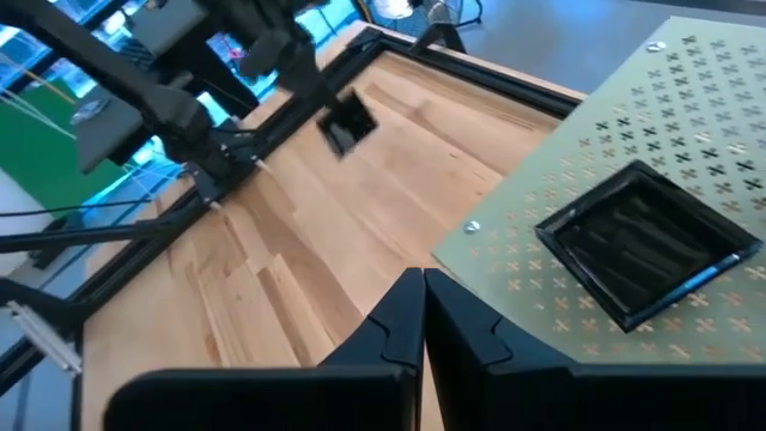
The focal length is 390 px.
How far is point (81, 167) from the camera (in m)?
0.931
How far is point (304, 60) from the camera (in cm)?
41.1
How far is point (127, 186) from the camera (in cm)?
303.4
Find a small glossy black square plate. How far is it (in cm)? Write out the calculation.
Position in the image: (639, 240)
Edge pixels: (609, 178), (685, 293)
Apparent span = sqrt((685 - 609)^2 + (293 - 178)^2) = 138 px
True span: about 6.3 cm
Depth = focal length * true span / apparent span = 390 * 6.3 / 138 = 17.8 cm
